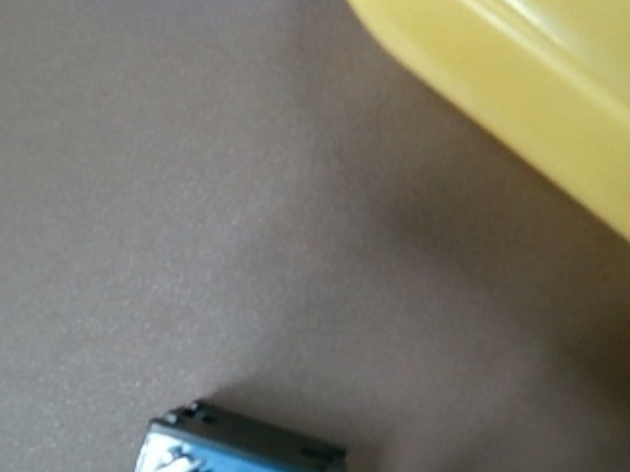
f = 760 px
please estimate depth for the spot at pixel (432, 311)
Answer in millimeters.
about 143 millimeters
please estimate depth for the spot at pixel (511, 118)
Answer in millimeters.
about 113 millimeters
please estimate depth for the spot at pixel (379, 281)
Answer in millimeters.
about 145 millimeters
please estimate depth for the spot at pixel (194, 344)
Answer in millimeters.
about 149 millimeters
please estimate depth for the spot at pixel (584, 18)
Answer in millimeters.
about 141 millimeters
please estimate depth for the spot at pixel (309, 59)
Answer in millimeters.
about 149 millimeters
